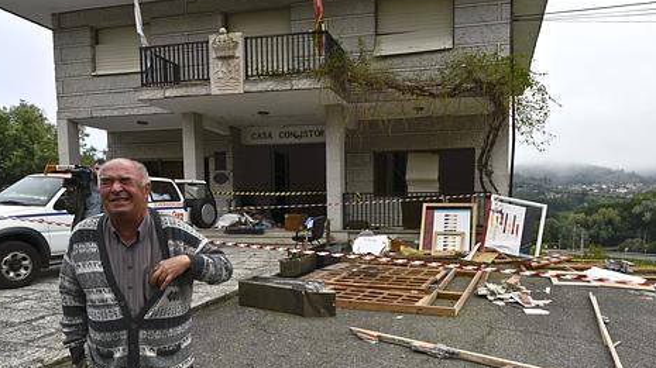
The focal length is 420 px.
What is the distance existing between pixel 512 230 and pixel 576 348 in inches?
200

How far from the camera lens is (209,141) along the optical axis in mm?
14927

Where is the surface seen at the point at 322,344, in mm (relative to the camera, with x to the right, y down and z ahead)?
(-49, 1688, 4406)

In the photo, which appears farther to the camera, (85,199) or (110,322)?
(85,199)

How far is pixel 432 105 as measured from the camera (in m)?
11.2

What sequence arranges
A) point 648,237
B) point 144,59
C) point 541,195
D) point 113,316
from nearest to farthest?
point 113,316
point 144,59
point 541,195
point 648,237

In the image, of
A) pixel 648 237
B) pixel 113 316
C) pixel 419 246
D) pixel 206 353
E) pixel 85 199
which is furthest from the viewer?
pixel 648 237

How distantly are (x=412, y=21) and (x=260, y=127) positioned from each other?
241 inches

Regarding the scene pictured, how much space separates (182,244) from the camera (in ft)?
6.87

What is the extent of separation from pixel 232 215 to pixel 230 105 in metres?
3.23

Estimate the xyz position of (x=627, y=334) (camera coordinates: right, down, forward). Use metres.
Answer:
(3.42, 1.73, 4.45)

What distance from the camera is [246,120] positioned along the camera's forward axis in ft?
45.3

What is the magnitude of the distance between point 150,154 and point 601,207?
111ft

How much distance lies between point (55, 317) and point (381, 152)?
31.2 ft

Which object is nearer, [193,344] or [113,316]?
[113,316]

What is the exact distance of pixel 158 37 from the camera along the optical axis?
13739 mm

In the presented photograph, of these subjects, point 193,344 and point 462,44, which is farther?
point 462,44

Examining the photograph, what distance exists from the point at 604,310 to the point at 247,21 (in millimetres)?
11833

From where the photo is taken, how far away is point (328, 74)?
10044 millimetres

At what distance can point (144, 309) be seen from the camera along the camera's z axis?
1.94 m

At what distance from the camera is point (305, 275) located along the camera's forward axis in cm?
757

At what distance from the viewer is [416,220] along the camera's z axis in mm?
11458

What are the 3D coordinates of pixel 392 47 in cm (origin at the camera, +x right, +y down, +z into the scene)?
(180, -373, 1160)
